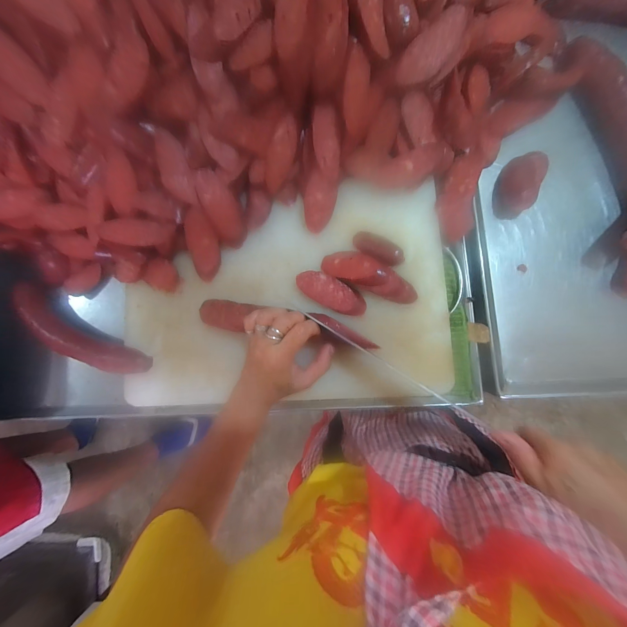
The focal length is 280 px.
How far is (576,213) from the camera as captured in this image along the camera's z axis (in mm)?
367

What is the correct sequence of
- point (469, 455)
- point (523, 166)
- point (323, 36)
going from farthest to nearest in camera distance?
point (523, 166)
point (469, 455)
point (323, 36)

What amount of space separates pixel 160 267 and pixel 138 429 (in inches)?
46.77

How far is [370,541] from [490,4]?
1.849 ft

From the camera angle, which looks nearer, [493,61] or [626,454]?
[493,61]

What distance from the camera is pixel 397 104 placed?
0.34 meters

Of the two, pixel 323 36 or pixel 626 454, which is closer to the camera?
pixel 323 36

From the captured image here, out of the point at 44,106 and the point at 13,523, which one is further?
the point at 13,523

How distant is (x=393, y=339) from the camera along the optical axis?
14.24 inches

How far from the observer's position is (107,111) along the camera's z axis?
0.32 meters

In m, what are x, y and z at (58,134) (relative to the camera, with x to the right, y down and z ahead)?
(-0.318, -0.223, 0.351)

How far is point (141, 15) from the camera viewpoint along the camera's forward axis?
0.29m

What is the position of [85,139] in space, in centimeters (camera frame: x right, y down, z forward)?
(-28.5, -21.8, 35.3)

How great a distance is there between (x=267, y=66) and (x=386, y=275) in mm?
271

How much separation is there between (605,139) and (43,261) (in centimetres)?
78.5

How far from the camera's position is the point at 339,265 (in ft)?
1.19

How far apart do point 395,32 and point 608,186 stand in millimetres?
327

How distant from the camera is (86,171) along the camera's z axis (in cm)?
36.6

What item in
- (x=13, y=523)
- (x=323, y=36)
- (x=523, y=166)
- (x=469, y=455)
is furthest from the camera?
(x=13, y=523)

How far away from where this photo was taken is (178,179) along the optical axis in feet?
1.14

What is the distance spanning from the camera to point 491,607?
0.15 metres

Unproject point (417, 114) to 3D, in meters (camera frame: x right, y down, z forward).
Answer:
(0.125, -0.240, 0.340)

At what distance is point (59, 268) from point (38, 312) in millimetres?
74
